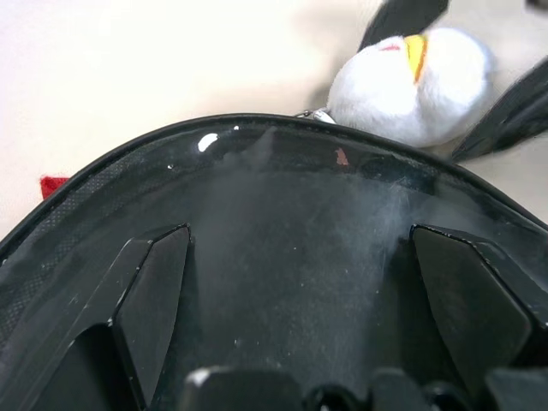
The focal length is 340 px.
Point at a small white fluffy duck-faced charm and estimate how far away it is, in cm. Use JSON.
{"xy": [413, 90], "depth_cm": 12.4}
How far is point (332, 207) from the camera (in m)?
0.114
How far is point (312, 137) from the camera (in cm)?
12.1
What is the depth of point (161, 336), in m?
0.076
